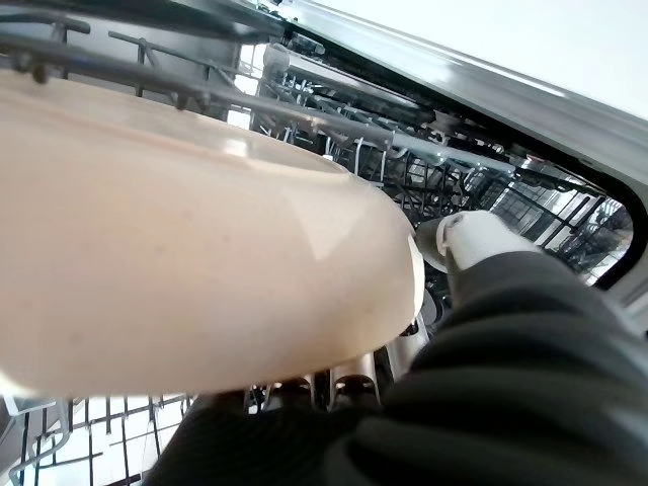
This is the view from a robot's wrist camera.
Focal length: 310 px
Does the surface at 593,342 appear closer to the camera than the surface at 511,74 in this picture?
Yes

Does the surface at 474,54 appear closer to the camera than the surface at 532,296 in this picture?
No

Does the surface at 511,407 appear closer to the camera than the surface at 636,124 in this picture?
Yes

